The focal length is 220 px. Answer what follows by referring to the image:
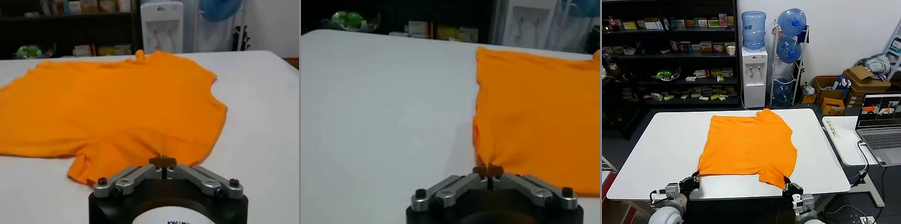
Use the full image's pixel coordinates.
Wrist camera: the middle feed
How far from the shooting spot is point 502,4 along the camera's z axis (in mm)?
1436

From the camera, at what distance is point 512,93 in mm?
401

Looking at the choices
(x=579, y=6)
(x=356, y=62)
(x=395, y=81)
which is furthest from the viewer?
(x=579, y=6)

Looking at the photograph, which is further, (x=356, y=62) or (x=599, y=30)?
(x=599, y=30)

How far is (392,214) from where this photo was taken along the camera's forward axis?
8.31 inches

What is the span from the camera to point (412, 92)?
15.65 inches

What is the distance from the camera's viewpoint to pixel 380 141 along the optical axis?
0.960ft

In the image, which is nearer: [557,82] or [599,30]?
[557,82]

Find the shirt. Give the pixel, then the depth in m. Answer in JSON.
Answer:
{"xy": [575, 117], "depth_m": 0.342}

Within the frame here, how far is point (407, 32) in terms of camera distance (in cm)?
169.1

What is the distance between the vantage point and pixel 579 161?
263 millimetres

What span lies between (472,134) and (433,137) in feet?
0.178

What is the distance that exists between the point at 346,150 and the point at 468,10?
1.636m

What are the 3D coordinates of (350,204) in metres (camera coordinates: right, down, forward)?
(-0.094, 0.088, 0.218)

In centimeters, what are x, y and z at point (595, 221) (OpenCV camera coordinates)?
(14.3, 10.8, 20.2)

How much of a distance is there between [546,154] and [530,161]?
0.029m

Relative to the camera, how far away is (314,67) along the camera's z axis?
46.0 cm

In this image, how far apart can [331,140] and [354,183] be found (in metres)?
0.081
